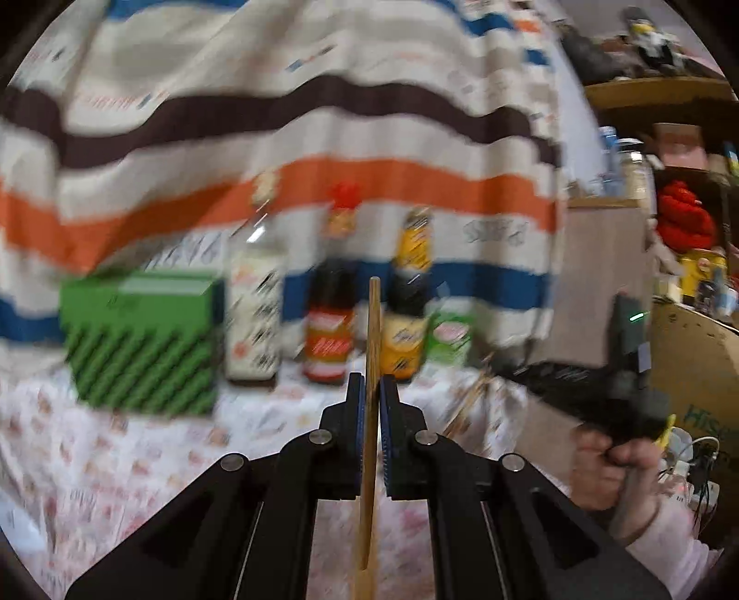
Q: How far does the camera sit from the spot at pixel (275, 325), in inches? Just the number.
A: 12.3
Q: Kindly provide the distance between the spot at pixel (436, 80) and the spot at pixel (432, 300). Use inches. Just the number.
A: 14.0
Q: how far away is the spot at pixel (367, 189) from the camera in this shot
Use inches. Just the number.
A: 14.4
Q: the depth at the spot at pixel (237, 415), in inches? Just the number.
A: 11.0
